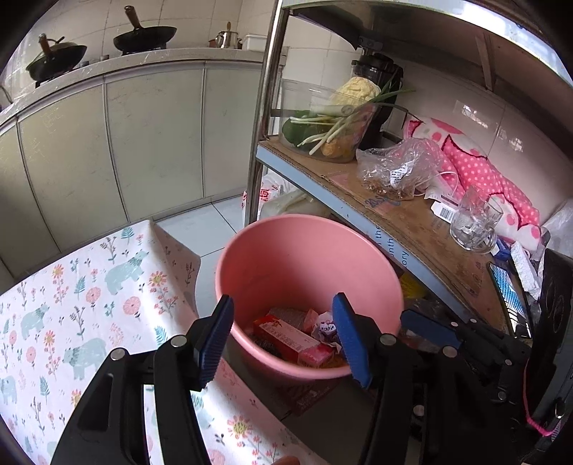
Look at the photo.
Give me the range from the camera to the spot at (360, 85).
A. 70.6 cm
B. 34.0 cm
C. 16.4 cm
B
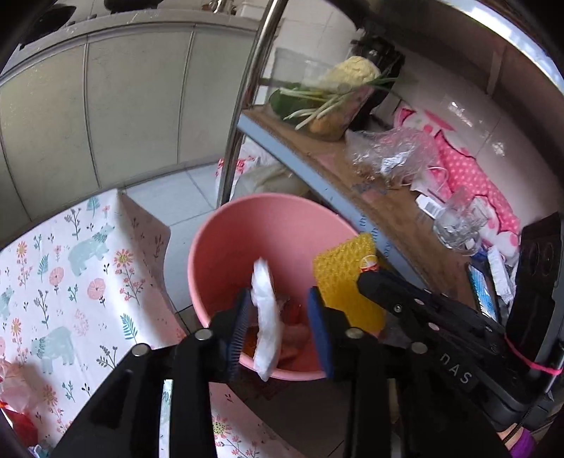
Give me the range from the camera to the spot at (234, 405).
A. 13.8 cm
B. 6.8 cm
A
